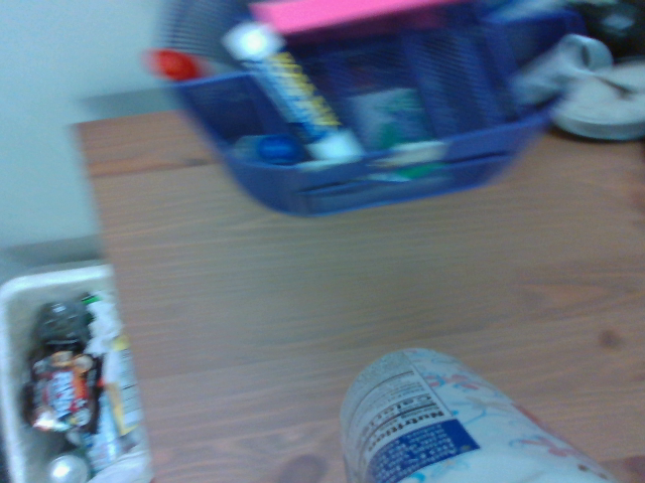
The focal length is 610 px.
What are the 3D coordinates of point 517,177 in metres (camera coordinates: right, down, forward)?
(0.164, -0.049, 0.520)

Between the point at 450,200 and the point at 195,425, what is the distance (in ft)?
0.90

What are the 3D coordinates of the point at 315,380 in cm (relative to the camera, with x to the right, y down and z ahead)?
(-0.6, 11.4, 47.9)

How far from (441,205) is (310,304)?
13.8 centimetres

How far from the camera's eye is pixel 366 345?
48.6 cm

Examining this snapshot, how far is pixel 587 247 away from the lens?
1.660 ft

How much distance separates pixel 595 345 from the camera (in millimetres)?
487

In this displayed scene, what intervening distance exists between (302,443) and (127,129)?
299 millimetres

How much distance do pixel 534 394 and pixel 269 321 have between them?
0.21 metres

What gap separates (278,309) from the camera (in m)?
0.49

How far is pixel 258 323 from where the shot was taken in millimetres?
490

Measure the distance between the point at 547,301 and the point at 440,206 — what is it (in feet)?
0.37

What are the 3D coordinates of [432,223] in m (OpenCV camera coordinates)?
(0.091, -0.010, 0.510)

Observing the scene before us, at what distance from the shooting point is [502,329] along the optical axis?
0.49 m

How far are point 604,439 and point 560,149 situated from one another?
23.7 centimetres

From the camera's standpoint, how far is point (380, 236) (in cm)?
50.7

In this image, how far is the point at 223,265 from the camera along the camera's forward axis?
502 millimetres

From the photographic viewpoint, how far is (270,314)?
1.614 feet
